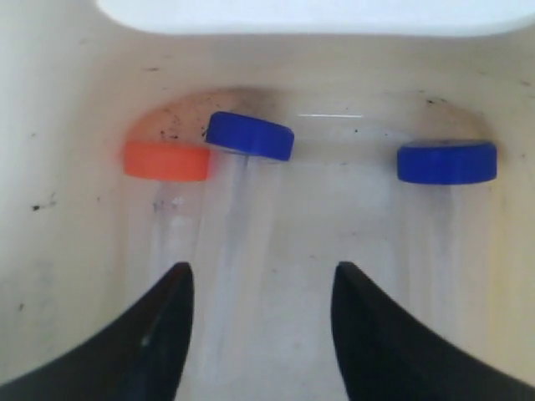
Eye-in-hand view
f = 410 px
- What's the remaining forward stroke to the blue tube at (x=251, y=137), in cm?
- Estimated 4.9 cm.
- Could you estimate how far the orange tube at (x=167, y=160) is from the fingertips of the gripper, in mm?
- The orange tube at (x=167, y=160) is 67 mm away.
